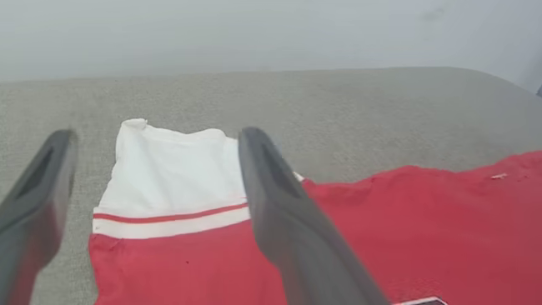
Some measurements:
Between the garment at pixel column 391, row 259 and the surface at column 251, row 151, which is further from where the shot was taken? The garment at pixel column 391, row 259.
In terms of distance from the camera, by what margin does the surface at column 190, row 23 exceed the surface at column 113, row 303? A rough figure will do. About 43 cm.
What's the distance from my viewpoint to the surface at column 217, row 27? A rough figure will do. About 68 cm.
Distance of the surface at column 232, row 298 from the lens? A rough figure will do. About 26 cm.
